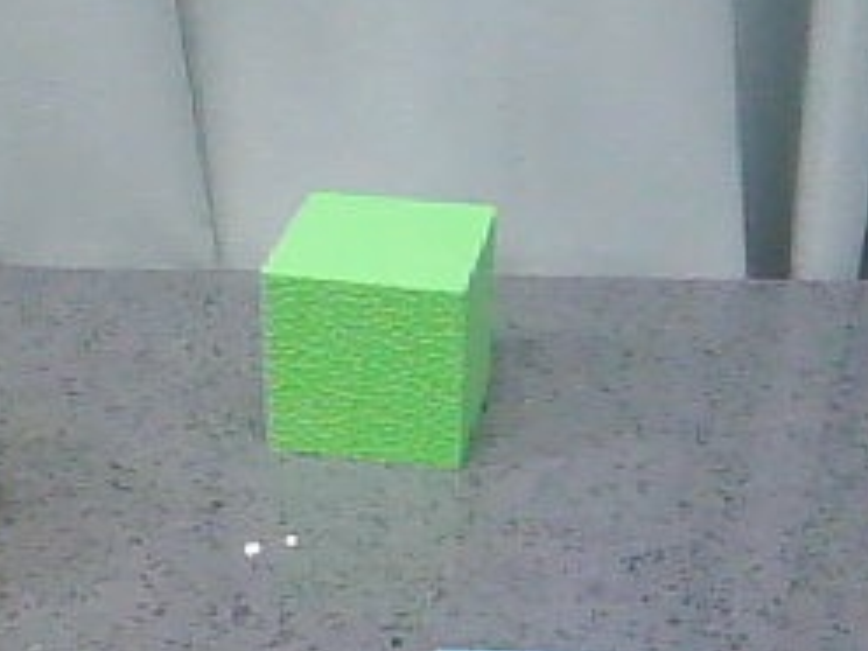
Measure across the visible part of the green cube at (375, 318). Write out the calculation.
True size ≈ 8.1 cm
Opposite edges: (365, 457), (385, 198)
Apparent size = √((385 - 365)² + (457 - 198)²) = 260 px
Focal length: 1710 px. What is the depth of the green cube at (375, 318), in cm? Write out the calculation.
Distance = focal length · true size / apparent size = 1710 · 8.1 / 260 = 53.3 cm
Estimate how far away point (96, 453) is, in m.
0.528
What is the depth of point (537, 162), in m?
0.615
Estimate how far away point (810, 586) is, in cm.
47.5
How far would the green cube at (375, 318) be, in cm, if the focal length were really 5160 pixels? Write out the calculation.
Distance = focal length · true size / apparent size = 5160 · 8.1 / 260 = 160.8 cm
